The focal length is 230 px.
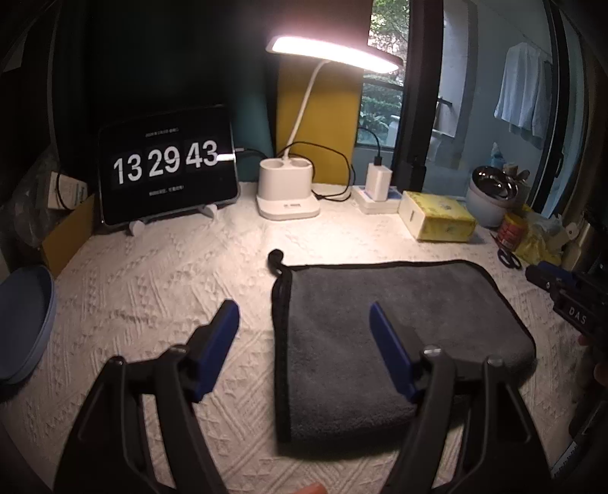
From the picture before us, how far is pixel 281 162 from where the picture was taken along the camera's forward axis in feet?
1.256

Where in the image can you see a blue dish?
[23, 323]

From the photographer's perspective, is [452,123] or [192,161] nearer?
[192,161]

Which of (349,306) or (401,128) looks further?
(401,128)

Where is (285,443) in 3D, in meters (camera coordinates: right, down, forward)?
(-0.011, 0.136, 0.117)

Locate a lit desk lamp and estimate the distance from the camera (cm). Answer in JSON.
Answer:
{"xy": [289, 190], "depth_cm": 38.6}

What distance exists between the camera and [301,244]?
1.033 ft

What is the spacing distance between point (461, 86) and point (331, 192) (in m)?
2.221

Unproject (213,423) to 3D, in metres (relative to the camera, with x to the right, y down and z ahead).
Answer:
(-0.067, 0.134, 0.129)

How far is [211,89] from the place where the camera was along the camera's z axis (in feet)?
1.047

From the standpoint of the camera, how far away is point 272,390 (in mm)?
159

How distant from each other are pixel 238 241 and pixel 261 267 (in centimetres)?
6.1

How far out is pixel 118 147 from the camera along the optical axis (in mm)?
274

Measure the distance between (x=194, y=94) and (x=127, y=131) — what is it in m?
0.135

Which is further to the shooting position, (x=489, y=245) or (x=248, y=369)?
(x=489, y=245)

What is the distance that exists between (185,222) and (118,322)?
19.8 centimetres

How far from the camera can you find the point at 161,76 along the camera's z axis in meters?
0.275

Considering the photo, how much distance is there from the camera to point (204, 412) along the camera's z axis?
0.134 m

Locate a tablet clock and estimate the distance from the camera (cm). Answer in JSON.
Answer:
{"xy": [167, 167], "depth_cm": 32.2}

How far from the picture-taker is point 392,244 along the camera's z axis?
331 mm
